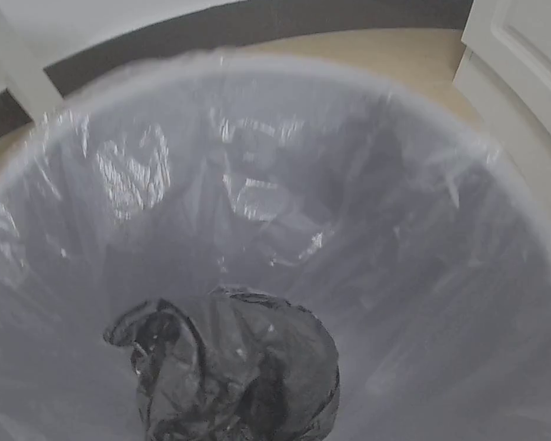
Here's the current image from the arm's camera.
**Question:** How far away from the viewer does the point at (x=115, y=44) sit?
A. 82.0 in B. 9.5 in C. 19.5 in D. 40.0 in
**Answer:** C

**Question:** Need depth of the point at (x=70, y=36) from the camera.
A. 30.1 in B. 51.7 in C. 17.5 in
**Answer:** C

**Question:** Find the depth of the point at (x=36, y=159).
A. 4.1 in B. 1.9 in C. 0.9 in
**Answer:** A

